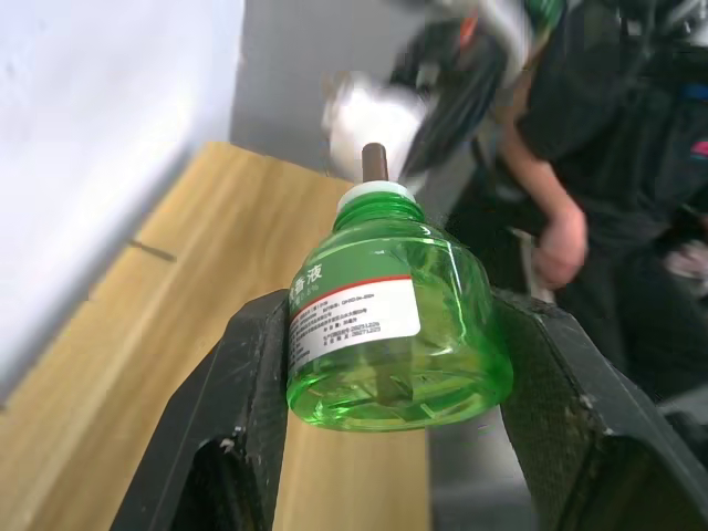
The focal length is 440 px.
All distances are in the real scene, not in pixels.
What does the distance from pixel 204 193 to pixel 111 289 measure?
161 millimetres

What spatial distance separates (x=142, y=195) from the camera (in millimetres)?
455

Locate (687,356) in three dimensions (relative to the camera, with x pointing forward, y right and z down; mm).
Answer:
(889, 699, 196)

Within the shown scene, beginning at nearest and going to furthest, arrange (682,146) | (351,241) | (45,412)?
1. (351,241)
2. (45,412)
3. (682,146)

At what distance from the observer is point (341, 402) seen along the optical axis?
80mm

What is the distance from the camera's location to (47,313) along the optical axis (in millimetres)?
355

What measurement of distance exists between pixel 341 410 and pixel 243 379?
2.6cm

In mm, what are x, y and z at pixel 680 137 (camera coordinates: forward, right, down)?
(821, 631, -240)

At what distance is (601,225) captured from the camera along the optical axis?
89.0 cm

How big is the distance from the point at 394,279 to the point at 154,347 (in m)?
0.337

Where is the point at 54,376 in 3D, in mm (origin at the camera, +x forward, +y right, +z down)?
(321, -222, 85)

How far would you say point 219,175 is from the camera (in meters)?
0.529

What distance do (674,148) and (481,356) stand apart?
99.8 centimetres

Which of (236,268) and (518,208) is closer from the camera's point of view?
(236,268)

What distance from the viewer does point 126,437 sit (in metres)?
0.308

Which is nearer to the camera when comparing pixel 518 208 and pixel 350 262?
pixel 350 262

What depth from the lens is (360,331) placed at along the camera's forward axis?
2.83 inches

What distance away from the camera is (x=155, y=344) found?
360 millimetres

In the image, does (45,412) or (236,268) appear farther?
(236,268)

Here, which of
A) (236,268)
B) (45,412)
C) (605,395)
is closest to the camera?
(605,395)

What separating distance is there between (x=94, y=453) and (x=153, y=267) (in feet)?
0.568

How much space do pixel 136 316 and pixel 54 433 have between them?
4.16 inches

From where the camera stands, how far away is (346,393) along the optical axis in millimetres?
77
